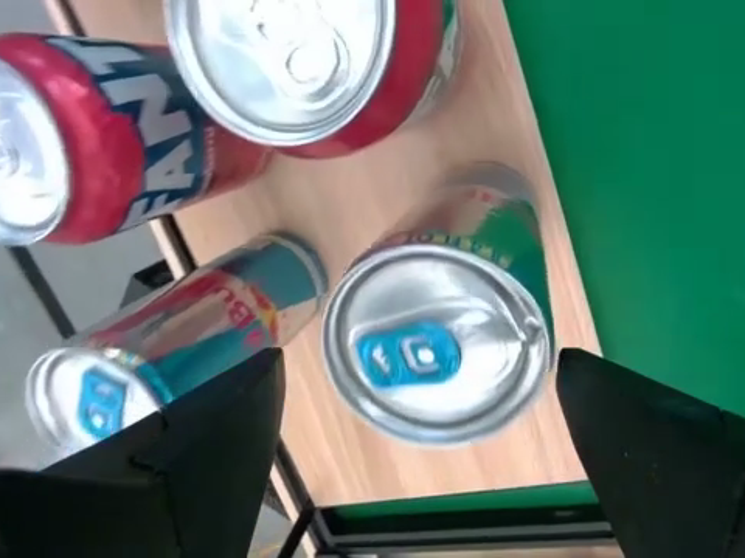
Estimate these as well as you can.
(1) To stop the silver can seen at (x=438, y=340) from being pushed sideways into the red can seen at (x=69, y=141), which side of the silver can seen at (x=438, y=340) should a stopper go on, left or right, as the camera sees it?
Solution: left
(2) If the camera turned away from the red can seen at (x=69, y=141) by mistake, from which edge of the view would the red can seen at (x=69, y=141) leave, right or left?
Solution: left
